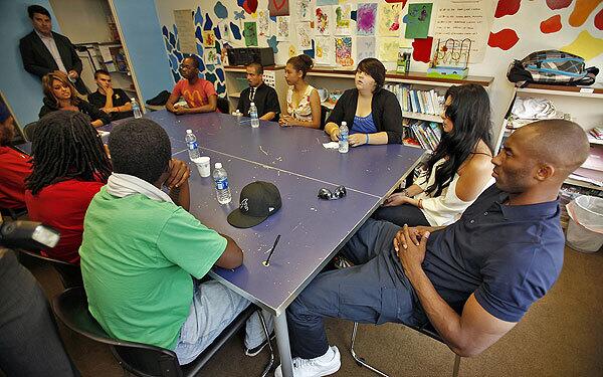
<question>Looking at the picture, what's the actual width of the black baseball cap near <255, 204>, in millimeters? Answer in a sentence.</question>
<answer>In reality, the black baseball cap near <255, 204> is 166 mm wide.</answer>
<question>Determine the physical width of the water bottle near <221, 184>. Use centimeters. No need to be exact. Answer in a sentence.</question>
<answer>For the water bottle near <221, 184>, the width is 5 cm.</answer>
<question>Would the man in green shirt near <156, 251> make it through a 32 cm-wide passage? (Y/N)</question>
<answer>N</answer>
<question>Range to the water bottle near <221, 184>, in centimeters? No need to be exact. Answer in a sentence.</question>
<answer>The water bottle near <221, 184> appears at a camera distance of 165 cm.</answer>
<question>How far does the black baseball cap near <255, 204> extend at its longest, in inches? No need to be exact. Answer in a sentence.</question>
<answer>Measured along its longest side, the black baseball cap near <255, 204> is about 10 in.</answer>
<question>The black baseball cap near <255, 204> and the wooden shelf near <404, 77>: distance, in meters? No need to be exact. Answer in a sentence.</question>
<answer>Measured in 3D, the distance from the black baseball cap near <255, 204> to the wooden shelf near <404, 77> is 2.05 m.</answer>
